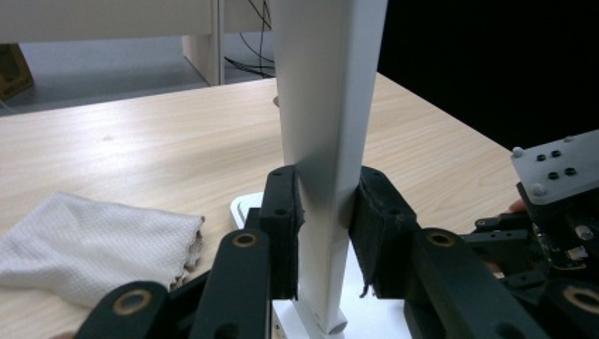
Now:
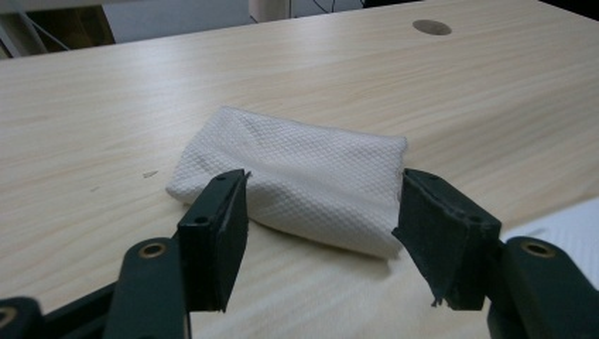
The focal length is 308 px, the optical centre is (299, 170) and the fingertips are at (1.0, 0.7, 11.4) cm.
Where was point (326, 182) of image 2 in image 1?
[125, 259]
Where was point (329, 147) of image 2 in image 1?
[140, 226]
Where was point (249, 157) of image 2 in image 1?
[66, 239]
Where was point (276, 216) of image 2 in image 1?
[68, 292]
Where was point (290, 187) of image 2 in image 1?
[81, 268]
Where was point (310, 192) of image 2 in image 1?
[96, 272]
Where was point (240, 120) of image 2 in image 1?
[67, 205]
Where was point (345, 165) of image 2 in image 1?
[149, 242]
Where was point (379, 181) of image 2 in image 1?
[170, 255]
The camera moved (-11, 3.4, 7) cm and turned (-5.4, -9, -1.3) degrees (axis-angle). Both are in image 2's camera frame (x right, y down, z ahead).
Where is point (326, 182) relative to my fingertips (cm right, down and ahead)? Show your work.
Match in image 1: (125, 259)
Lens distortion: small
With the camera's turn undone = (125, 259) rotated by (5.4, 9, 1.3) degrees = (185, 220)
Parallax in x = 185 - 326 = -141 px
Pixels from centre = 185 - 299 = -114 px
Depth = (focal length · move right - pixels from centre · move ahead) / parallax = (308 · (-11) - (-114) · 7) / (-141) = (-3388 - (-798)) / (-141) = -2590 / (-141) = 18.4 cm
Right of the camera = (x - centre x) · depth / focal length = (326 - 299) · 18.4 / 308 = 1.6 cm
Down from the camera = (y - centre y) · depth / focal length = (182 - 170) · 18.4 / 308 = 0.7 cm
From the fingertips = (right, down, depth) - fingertips = (1.6, 0.7, 18.4) - (1.0, 0.7, 11.4) = (0.6, 0.0, 7.0) cm
Between the fingers? no
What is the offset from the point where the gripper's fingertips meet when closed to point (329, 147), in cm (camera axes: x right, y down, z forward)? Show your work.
Match in image 1: (140, 226)
Lens distortion: small
With the camera's turn undone = (140, 226) rotated by (5.4, 9, 1.3) degrees = (198, 191)
Parallax in x = 198 - 329 = -131 px
Pixels from centre = 198 - 299 = -101 px
Depth = (focal length · move right - pixels from centre · move ahead) / parallax = (308 · (-11) - (-101) · 7) / (-131) = (-3388 - (-707)) / (-131) = -2681 / (-131) = 20.5 cm
Right of the camera = (x - centre x) · depth / focal length = (329 - 299) · 20.5 / 308 = 2.0 cm
Down from the camera = (y - centre y) · depth / focal length = (147 - 170) · 20.5 / 308 = -1.5 cm
From the fingertips = (right, down, depth) - fingertips = (2.0, -1.5, 20.5) - (1.0, 0.7, 11.4) = (1.0, -2.2, 9.1) cm
Between the fingers? no
